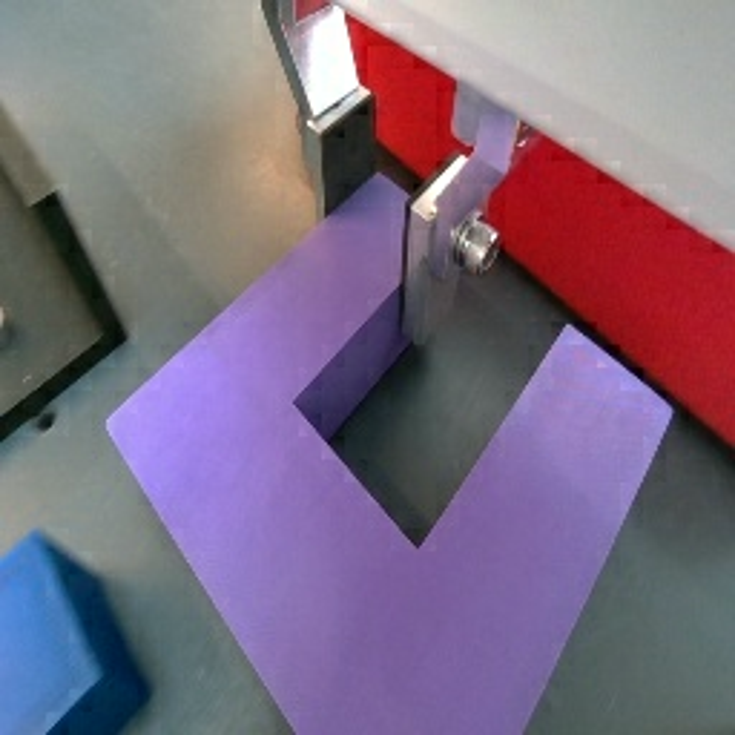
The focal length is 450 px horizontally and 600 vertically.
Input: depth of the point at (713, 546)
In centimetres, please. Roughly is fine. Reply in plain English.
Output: From the viewpoint of this photo, the point at (713, 546) is 13 cm away.
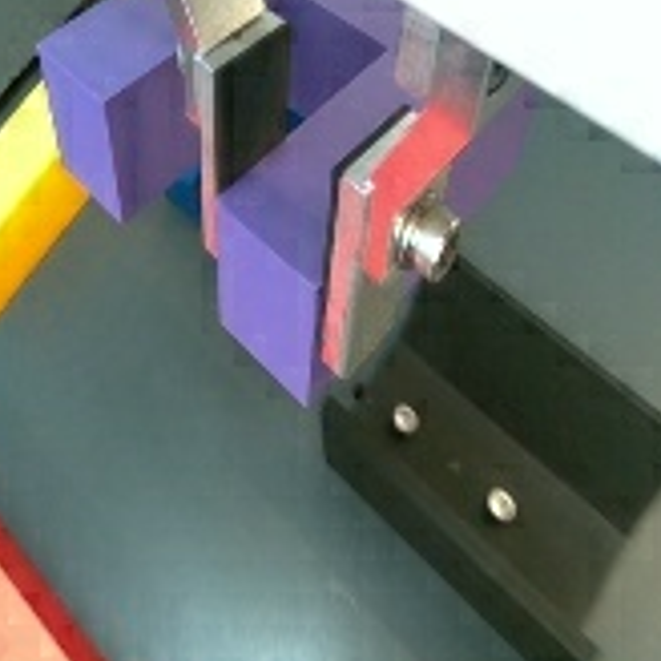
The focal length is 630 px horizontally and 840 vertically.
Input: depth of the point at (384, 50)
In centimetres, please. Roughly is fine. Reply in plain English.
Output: From the viewpoint of this photo, the point at (384, 50) is 19 cm away.
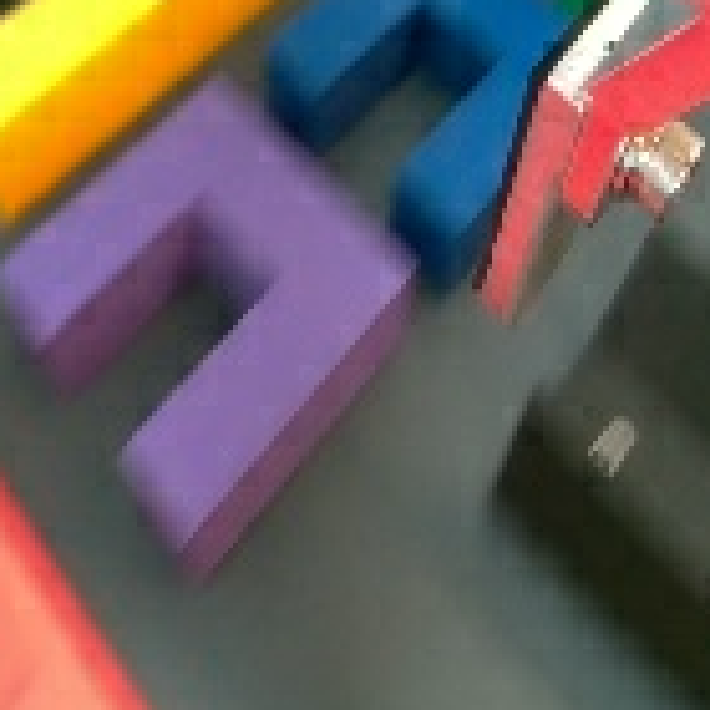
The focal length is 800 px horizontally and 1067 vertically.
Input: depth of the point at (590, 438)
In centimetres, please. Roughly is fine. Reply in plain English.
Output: From the viewpoint of this photo, the point at (590, 438) is 28 cm away.
